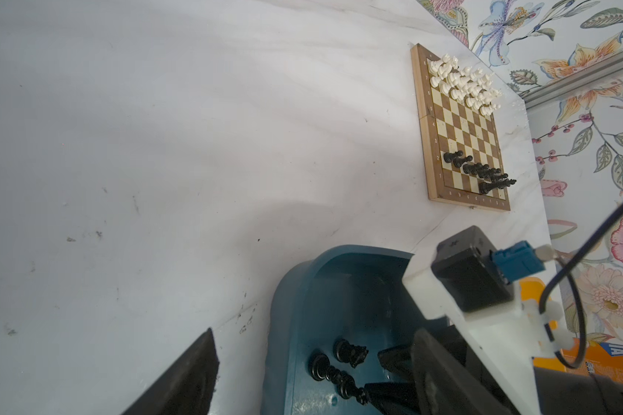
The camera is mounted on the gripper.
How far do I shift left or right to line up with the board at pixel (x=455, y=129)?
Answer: 23.8 centimetres to the right
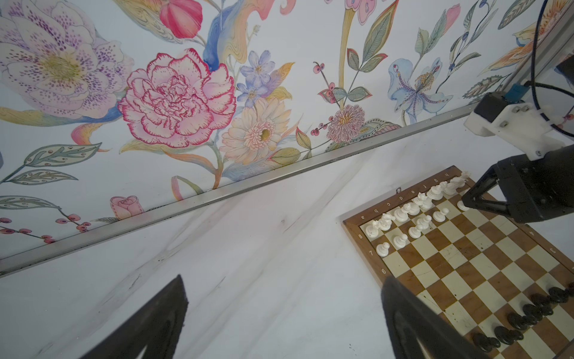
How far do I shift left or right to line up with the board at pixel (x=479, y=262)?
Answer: 26.6 centimetres to the right
